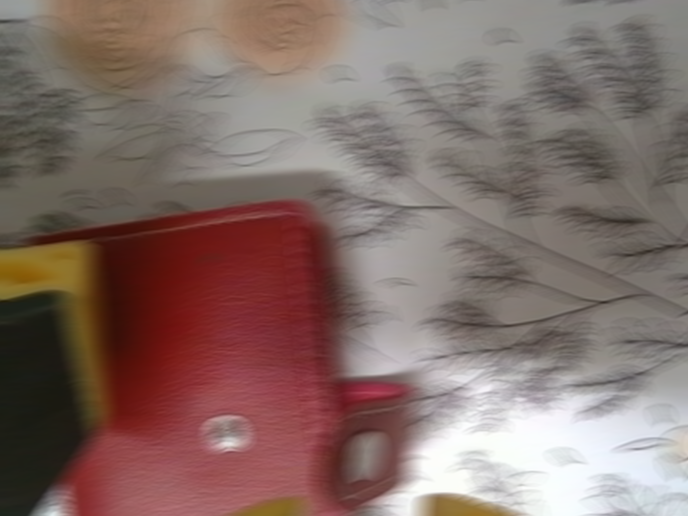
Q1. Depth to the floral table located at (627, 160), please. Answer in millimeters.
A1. 131 mm.

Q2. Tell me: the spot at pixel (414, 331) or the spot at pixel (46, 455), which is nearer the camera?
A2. The spot at pixel (46, 455).

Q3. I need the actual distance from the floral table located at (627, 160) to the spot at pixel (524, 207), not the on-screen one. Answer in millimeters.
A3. 24 mm.

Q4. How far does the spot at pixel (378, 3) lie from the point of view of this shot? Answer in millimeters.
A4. 140 mm.

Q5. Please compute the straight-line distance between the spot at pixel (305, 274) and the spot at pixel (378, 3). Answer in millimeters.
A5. 65 mm.

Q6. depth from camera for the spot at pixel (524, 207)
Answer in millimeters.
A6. 136 mm.

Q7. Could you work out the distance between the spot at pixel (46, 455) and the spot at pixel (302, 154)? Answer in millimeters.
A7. 85 mm.

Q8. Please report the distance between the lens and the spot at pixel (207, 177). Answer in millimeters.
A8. 151 mm.

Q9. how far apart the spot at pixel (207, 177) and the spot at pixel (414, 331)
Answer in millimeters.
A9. 64 mm.

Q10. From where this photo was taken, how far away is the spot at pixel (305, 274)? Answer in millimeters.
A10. 129 mm.

